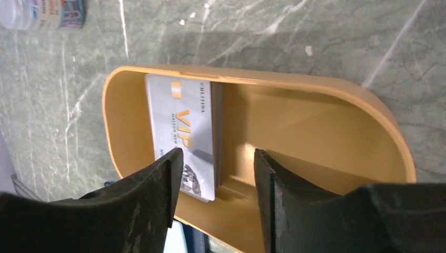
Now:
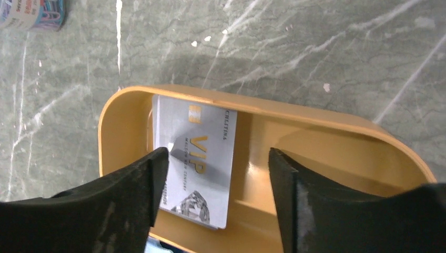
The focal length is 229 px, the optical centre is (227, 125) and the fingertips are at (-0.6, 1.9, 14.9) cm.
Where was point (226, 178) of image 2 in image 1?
[209, 151]
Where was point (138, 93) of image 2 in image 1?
[127, 73]
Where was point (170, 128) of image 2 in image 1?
[159, 105]
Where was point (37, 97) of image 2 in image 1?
[75, 88]
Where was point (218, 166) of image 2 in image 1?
[200, 139]
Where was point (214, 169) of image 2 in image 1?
[198, 142]
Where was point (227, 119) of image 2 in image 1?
[202, 91]
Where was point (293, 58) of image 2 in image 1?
[272, 22]
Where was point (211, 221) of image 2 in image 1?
[202, 194]
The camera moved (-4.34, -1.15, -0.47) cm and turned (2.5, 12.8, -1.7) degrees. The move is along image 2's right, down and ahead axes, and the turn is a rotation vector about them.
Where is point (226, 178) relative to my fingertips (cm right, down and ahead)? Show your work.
Same point in image 1: (209, 151)
Lens distortion: small
Without the rotation = (209, 151) rotated by (-2.5, -12.8, 1.7) degrees = (154, 161)
Parallax in x = 154 - 226 = -72 px
Pixels from centre = 154 - 227 = -73 px
Depth = (focal length * move right - pixels from centre * move ahead) / parallax = (229 * (-4.34) - (-73) * (-0.47)) / (-72) = (-993.86 - 34.31) / (-72) = -1028.17 / (-72) = 14.3 cm
Right of the camera = (x - centre x) * depth / focal length = (226 - 227) * 14.3 / 229 = -0.1 cm
Down from the camera = (y - centre y) * depth / focal length = (178 - 125) * 14.3 / 229 = 3.3 cm
From the fingertips = (right, down, depth) - fingertips = (-0.1, 3.3, 14.3) - (-0.6, 1.9, 14.9) = (0.5, 1.4, -0.6) cm
If I closed now, would that point be between the fingertips? yes
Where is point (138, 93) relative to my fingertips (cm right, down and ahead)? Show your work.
Same point in image 1: (127, 73)
Lens distortion: small
Without the rotation = (127, 73) rotated by (-2.5, -12.8, 1.7) degrees = (61, 73)
Parallax in x = 61 - 138 = -77 px
Pixels from centre = 61 - 227 = -166 px
Depth = (focal length * move right - pixels from centre * move ahead) / parallax = (229 * (-4.34) - (-166) * (-0.47)) / (-77) = (-993.86 - 78.02) / (-77) = -1071.88 / (-77) = 13.9 cm
Right of the camera = (x - centre x) * depth / focal length = (138 - 227) * 13.9 / 229 = -5.4 cm
Down from the camera = (y - centre y) * depth / focal length = (93 - 125) * 13.9 / 229 = -1.9 cm
From the fingertips = (right, down, depth) - fingertips = (-5.4, -1.9, 13.9) - (-0.6, 1.9, 14.9) = (-4.8, -3.8, -1.0) cm
If I closed now, would that point be between the fingertips? no
